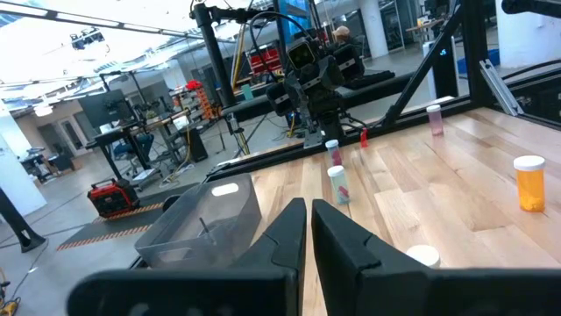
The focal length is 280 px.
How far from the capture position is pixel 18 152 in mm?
4365

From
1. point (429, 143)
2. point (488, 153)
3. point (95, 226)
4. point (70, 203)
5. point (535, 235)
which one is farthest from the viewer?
point (70, 203)

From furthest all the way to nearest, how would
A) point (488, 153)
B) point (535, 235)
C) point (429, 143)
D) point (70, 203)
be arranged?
point (70, 203) > point (429, 143) > point (488, 153) > point (535, 235)

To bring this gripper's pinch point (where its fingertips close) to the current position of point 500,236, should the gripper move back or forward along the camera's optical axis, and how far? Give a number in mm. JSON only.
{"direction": "forward", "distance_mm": 164}

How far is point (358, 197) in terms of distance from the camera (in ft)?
1.352

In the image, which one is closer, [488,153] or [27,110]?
[488,153]

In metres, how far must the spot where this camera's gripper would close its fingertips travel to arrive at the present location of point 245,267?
0.055

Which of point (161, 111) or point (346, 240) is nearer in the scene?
point (346, 240)

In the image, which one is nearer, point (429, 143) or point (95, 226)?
point (429, 143)

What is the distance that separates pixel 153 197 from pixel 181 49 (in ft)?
8.598

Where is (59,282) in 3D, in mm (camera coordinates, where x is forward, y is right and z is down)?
(2288, -1824, 989)

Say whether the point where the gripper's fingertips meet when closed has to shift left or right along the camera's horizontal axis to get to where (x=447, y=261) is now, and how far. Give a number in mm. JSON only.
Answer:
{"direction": "right", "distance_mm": 149}

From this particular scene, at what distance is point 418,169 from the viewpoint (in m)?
0.421

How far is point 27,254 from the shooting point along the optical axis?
304.1cm

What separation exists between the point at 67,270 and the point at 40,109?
10.906 feet

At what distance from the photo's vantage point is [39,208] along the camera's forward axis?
4342mm

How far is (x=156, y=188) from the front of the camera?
353.2 centimetres

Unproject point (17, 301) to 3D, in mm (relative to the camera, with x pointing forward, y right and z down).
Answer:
(2248, -2118, 1120)

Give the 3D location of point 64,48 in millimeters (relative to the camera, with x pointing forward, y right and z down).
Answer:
(4265, -3320, -1699)

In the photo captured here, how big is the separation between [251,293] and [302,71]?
0.504 meters

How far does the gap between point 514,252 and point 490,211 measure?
0.059m

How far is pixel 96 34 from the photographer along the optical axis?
427.8 cm

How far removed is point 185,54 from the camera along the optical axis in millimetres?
4614

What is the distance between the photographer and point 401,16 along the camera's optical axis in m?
3.905

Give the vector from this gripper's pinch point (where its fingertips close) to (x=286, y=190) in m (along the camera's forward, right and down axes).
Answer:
(0.401, -0.004, 0.033)

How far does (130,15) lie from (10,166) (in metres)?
2.849

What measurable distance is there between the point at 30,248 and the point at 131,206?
1129mm
